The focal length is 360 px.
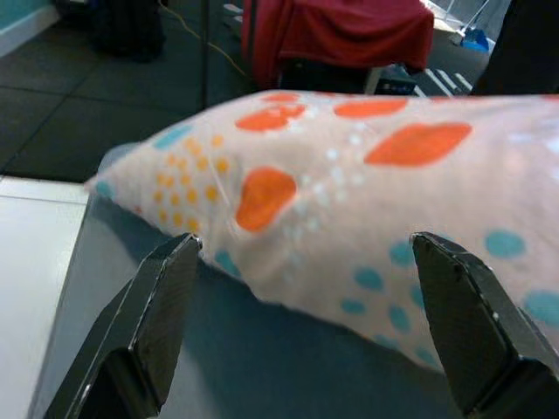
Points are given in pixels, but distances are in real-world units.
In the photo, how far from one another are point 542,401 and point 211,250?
0.914 feet

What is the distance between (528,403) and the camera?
0.222ft

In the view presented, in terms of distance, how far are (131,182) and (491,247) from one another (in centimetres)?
38.2

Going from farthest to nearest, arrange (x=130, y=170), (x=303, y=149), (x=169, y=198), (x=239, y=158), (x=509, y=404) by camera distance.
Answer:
1. (x=130, y=170)
2. (x=169, y=198)
3. (x=239, y=158)
4. (x=303, y=149)
5. (x=509, y=404)

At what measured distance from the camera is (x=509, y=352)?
0.223 ft

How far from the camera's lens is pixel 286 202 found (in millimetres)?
270

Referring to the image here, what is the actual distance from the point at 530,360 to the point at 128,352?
7.3 cm

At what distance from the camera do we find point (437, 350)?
0.10m

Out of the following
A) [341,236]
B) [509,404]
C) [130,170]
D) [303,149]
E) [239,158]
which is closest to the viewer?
[509,404]

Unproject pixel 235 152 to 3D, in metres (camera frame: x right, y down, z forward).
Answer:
(-0.043, -0.050, 0.328)

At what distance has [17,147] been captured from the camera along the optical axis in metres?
1.05

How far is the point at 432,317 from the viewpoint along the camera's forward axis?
9.9 cm

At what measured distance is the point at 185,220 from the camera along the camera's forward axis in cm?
35.6

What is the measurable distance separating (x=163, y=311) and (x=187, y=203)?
28.5 cm

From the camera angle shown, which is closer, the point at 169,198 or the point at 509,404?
the point at 509,404

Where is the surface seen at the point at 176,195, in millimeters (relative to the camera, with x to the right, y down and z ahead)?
(-109, -12, 371)

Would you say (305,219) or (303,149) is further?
(303,149)

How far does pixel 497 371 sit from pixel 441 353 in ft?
0.08

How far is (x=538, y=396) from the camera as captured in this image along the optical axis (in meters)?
0.07

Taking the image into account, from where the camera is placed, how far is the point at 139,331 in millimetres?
70

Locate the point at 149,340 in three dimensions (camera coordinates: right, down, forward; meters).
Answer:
(-0.027, 0.027, 0.073)

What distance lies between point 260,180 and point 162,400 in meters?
0.23

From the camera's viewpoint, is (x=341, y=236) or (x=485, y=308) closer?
(x=485, y=308)
